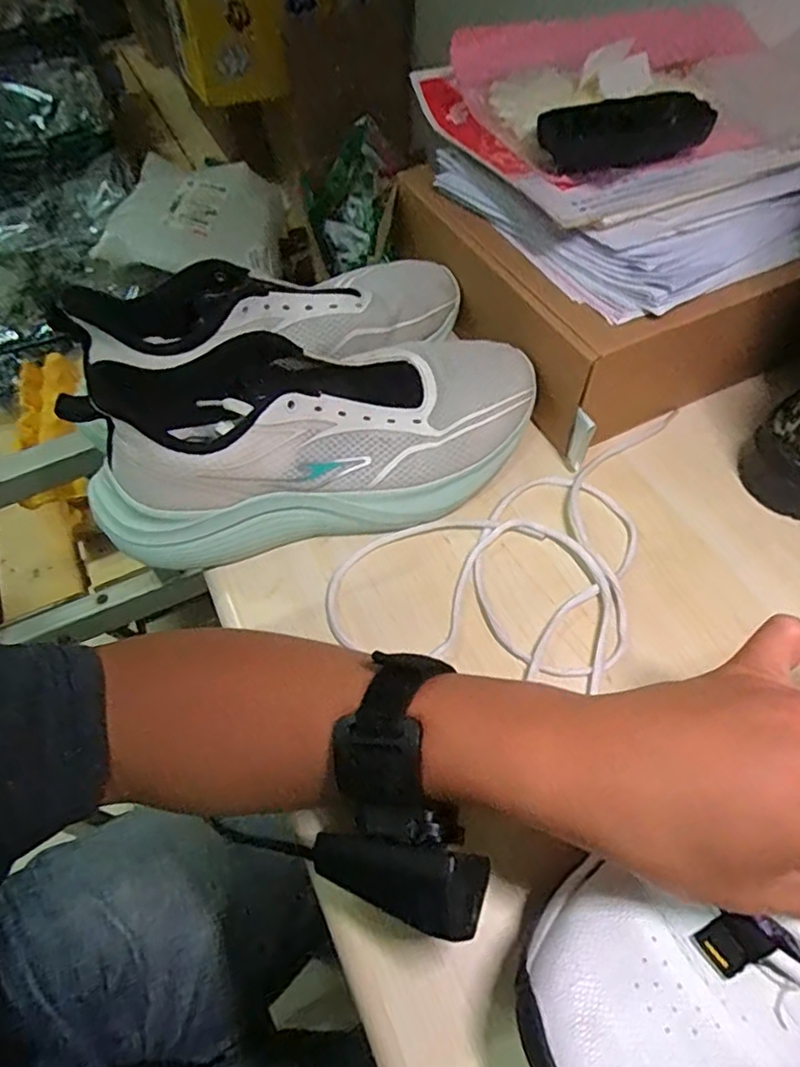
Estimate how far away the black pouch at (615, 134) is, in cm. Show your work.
Endpoints: (536, 140), (717, 116)
Physical size ≈ 12.2 cm
Size in pixels = √((717 - 536)² + (140 - 116)²) = 183 px
Focal length ≈ 600 px
Distance = focal length · physical size / size in pixels = 600 · 12.2 / 183 = 40.0 cm
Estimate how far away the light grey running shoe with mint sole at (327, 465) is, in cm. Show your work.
Endpoints: (96, 471), (533, 411)
Physical size ≈ 26.9 cm
Size in pixels = √((533 - 96)² + (471 - 411)²) = 441 px
Distance = focal length · physical size / size in pixels = 600 · 26.9 / 441 = 36.6 cm
